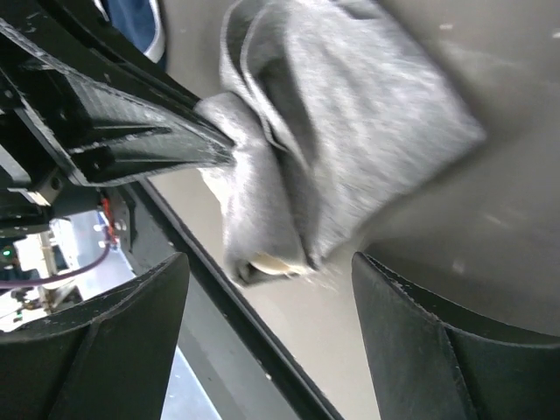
Measured from the fingertips, the wad at pixel (350, 114) is 69 mm away.
